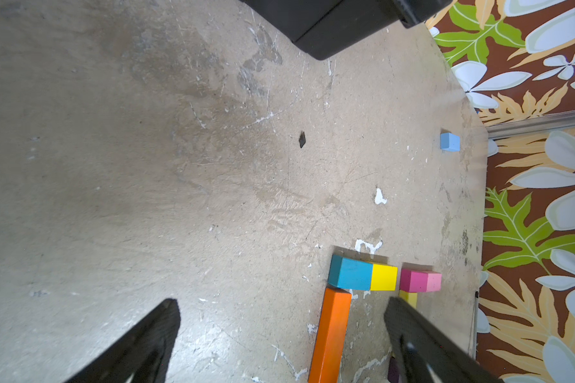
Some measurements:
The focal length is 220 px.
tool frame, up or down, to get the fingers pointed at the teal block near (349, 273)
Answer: Down
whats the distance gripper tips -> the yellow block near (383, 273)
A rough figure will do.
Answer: 22 cm
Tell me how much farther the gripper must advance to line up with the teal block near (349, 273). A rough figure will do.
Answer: 11 cm
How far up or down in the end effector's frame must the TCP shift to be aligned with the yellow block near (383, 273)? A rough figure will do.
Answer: 13 cm down
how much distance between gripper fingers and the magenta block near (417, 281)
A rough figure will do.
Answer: 32 cm
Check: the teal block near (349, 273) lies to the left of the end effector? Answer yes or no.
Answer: No
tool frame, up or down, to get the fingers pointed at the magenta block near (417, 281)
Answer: Down
